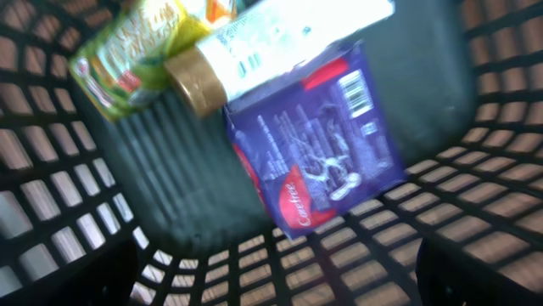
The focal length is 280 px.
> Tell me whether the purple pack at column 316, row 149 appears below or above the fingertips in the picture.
above
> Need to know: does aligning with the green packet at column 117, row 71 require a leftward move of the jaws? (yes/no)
yes
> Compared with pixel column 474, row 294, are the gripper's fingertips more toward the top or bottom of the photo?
top
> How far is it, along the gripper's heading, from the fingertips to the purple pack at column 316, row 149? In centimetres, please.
12.2 cm
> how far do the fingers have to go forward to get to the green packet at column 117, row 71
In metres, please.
0.130 m
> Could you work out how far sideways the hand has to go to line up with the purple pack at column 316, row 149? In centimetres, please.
right 3.4 cm
